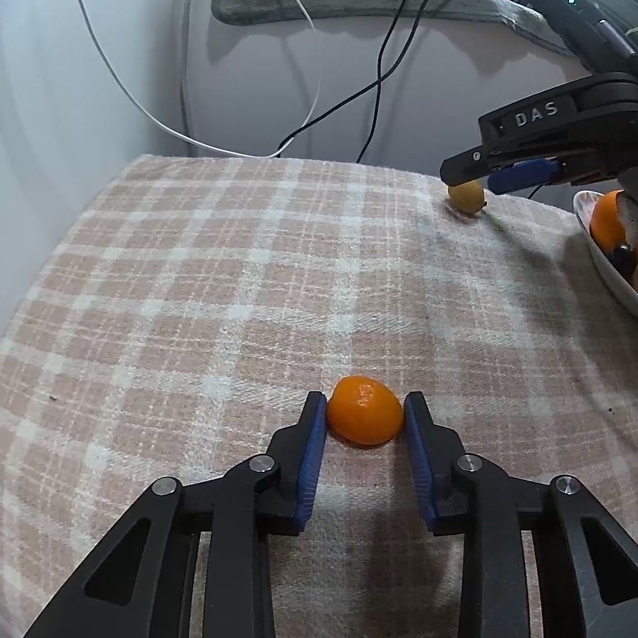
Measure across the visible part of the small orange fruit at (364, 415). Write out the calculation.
Real size: about 2.5 cm
Edge pixels: (356, 446), (375, 380)
Size in the image = sqrt((375 - 356)^2 + (446 - 380)^2) = 69 px
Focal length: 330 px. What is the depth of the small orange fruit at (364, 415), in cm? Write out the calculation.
Distance from the camera = focal length * real size / size in the image = 330 * 2.5 / 69 = 12.0 cm
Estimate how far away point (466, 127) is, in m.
0.351
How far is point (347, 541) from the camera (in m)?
0.093
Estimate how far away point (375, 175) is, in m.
0.236
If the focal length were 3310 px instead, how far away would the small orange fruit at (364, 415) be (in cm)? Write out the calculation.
Distance from the camera = focal length * real size / size in the image = 3310 * 2.5 / 69 = 119.9 cm
